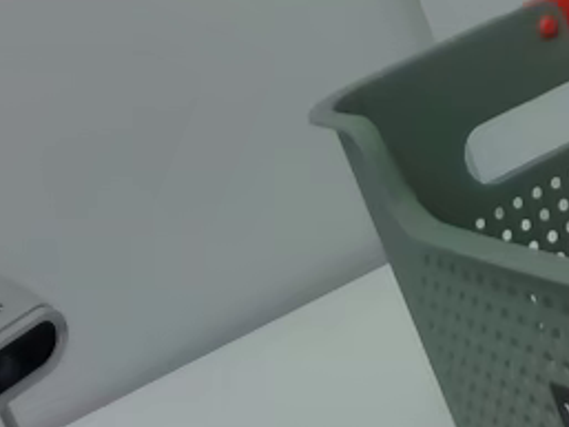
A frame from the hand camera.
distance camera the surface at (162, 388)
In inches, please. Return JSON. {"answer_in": 35}
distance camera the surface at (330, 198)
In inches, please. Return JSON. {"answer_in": 37}
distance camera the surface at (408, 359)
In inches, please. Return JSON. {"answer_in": 30}
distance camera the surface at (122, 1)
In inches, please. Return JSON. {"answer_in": 34}
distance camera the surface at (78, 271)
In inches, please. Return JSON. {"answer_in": 35}
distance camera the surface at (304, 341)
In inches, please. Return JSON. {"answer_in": 34}
